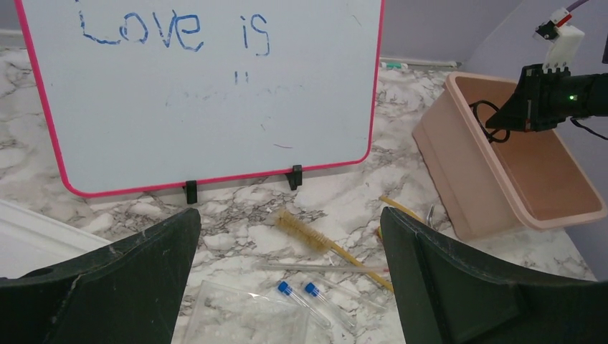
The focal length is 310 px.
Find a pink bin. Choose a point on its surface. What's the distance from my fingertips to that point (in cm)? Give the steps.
Where the fingertips would meet: at (291, 215), depth: about 14.9 cm
Pink bin: at (528, 191), depth: about 59.7 cm
Ahead = object depth - fingertip depth = 59.7 - 14.9 = 44.8 cm
Right of the fingertips: about 43.9 cm
Down from the fingertips: about 1.2 cm
Distance = sqrt(ahead^2 + right^2 + down^2) = sqrt(44.8^2 + 43.9^2 + 1.2^2) = 62.7 cm
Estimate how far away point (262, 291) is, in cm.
39.7
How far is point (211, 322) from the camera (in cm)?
36.0
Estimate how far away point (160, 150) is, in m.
0.377
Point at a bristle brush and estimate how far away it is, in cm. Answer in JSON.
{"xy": [294, 227], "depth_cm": 43.5}
